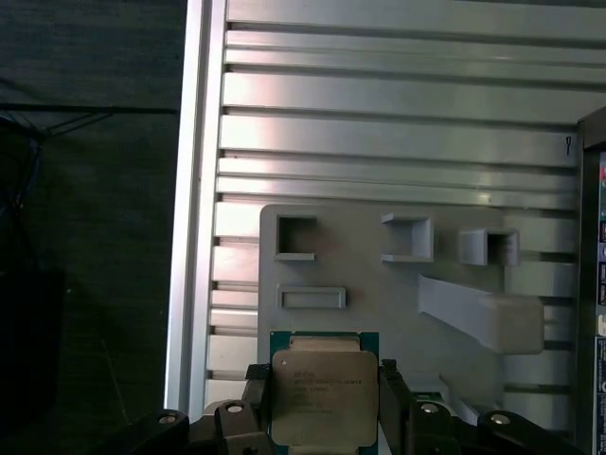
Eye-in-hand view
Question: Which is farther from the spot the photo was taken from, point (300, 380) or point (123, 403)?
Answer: point (123, 403)

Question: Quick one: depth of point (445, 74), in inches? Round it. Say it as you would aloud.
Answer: fourteen inches

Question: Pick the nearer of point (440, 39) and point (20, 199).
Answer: point (440, 39)

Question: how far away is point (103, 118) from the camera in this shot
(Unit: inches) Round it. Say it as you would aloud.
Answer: forty-seven inches

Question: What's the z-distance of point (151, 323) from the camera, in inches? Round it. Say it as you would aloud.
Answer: forty-six inches

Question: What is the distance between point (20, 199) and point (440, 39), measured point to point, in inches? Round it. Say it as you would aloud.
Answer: fifty inches

